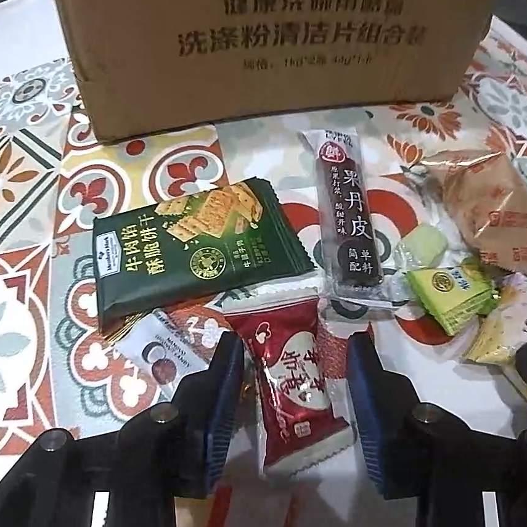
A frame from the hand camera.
If I tell someone standing where the camera is to look left of the red packet located at (293, 376) to find the green biscuit packet located at (195, 247), is that correct advice?
a: no b: yes
Answer:
b
Which way would a fan aimed from the small white candy packet located at (161, 358) at the dark fruit-leather bar located at (352, 222) push the air, right or left as seen by the camera?
a: left b: right
Answer:
b
Would tapping the dark fruit-leather bar located at (352, 222) from the right move it closer to the middle of the image?
a: yes b: no
Answer:
a
For someone standing across from the camera and looking straight back at it, is the small white candy packet located at (161, 358) to the left or right of the red packet located at (293, 376)?
a: right b: left
Answer:
a
